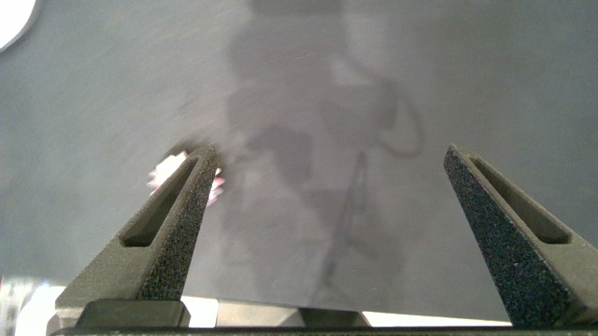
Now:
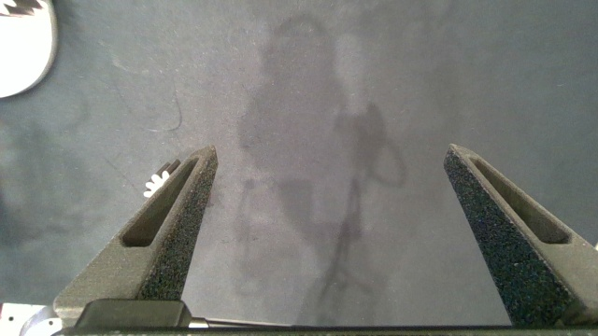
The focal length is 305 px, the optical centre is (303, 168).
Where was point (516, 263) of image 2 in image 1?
on the gripper
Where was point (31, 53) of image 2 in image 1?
out of view
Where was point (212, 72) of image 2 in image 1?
[228, 40]
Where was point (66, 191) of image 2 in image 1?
[59, 173]
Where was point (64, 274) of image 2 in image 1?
[64, 257]
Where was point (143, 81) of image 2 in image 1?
[144, 49]
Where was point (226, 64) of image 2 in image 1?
[246, 31]
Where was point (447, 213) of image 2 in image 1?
hidden
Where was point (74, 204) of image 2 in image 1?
[69, 187]
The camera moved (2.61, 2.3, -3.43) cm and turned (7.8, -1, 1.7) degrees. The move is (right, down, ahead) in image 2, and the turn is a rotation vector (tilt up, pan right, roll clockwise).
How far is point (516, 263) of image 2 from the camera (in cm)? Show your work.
Match in image 1: it moves with the camera, so can't triangulate
Depth by eye ≈ 8.3 cm
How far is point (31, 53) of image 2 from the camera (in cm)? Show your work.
Match in image 1: out of view, so can't triangulate
Depth by eye ≈ 23.5 cm
